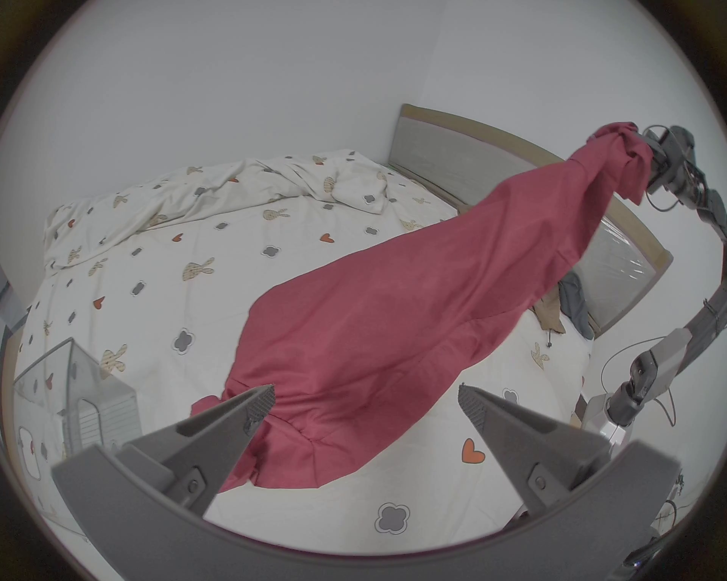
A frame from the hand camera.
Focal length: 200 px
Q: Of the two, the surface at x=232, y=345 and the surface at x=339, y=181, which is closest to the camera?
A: The surface at x=232, y=345.
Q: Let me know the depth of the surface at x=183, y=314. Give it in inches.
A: 11.3 inches.
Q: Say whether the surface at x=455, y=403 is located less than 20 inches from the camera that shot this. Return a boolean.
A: True
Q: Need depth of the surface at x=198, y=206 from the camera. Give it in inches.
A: 18.5 inches.
